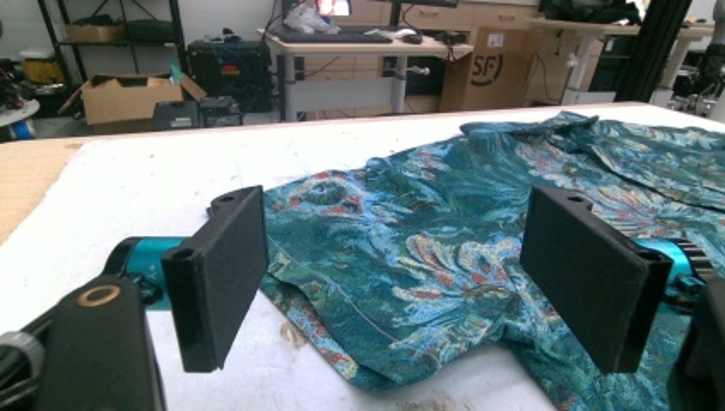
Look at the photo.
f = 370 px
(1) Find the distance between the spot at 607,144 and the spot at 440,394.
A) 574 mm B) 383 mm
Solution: B)
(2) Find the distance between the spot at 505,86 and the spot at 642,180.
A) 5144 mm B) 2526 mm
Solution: B)
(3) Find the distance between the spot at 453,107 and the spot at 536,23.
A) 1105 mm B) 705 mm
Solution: B)
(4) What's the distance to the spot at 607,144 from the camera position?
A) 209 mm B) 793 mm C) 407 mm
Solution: C)
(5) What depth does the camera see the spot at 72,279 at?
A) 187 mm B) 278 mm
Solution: A)
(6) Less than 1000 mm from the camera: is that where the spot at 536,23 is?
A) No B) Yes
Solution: A)
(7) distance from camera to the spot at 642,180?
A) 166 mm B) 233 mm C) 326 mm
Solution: C)
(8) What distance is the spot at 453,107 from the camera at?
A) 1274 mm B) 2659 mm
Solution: B)
